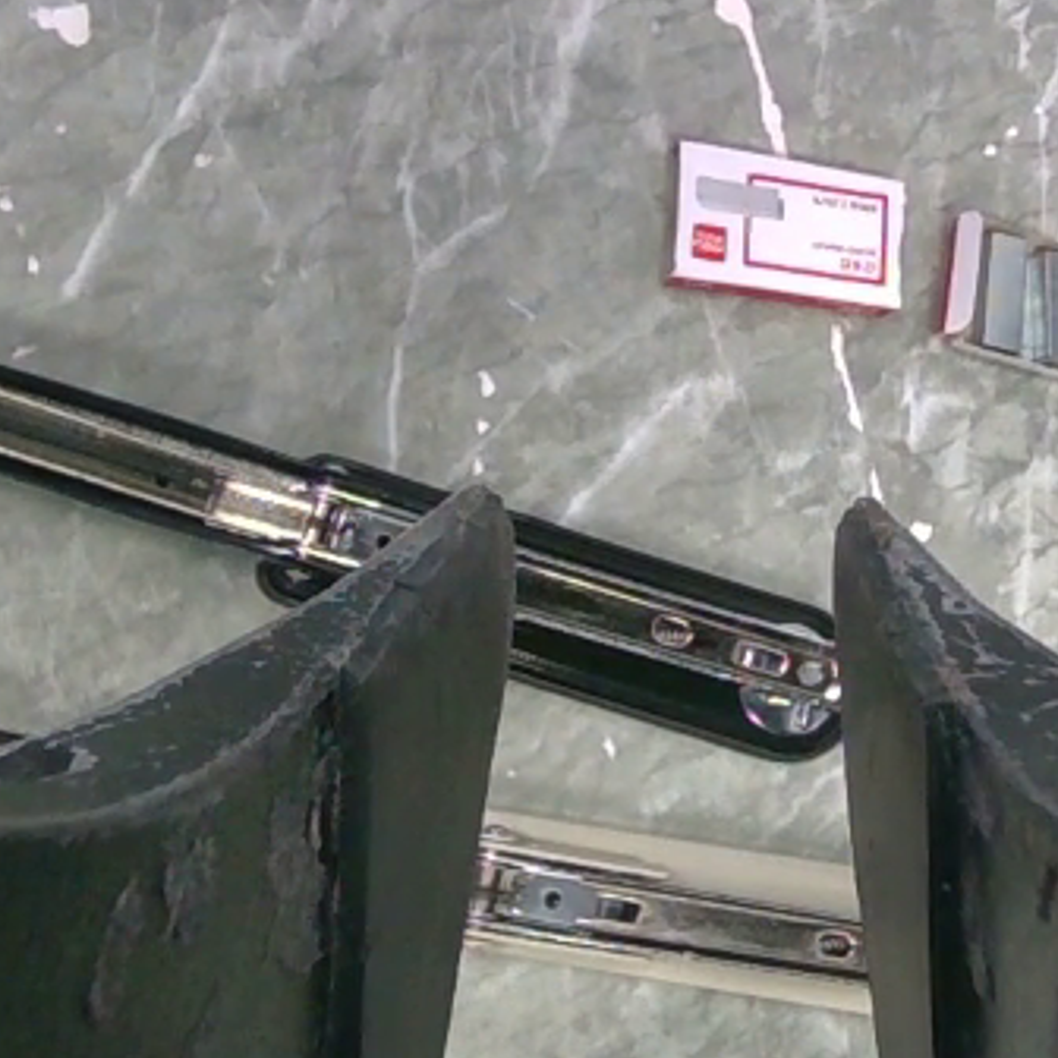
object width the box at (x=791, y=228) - 3.9 centimetres
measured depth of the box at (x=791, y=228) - 37.8 centimetres
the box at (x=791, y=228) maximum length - 6.6 centimetres
